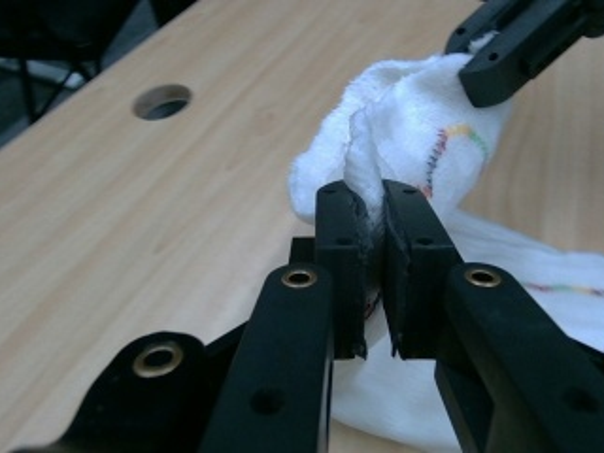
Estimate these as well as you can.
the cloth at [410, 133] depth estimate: 134 millimeters
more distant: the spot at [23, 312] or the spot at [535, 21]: the spot at [23, 312]
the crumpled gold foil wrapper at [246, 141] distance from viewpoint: crumpled gold foil wrapper not found
